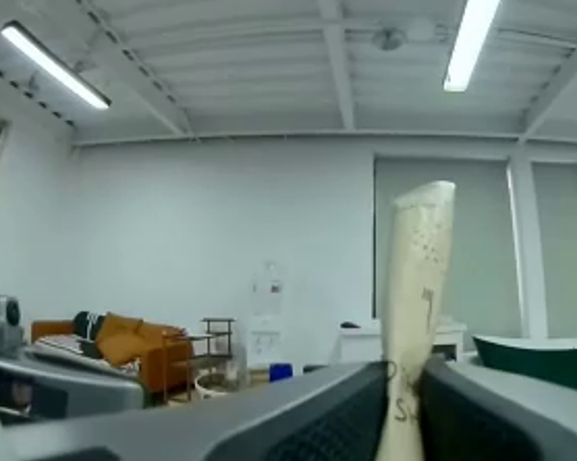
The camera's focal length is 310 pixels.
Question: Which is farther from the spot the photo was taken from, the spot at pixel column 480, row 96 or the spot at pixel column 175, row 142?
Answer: the spot at pixel column 175, row 142

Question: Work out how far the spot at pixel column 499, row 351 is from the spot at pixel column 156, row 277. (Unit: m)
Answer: 3.60 metres

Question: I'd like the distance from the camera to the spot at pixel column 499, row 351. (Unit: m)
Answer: 2.11 metres

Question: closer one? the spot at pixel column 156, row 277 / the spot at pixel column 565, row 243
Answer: the spot at pixel column 565, row 243

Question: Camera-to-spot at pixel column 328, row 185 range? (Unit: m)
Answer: 3.41 metres

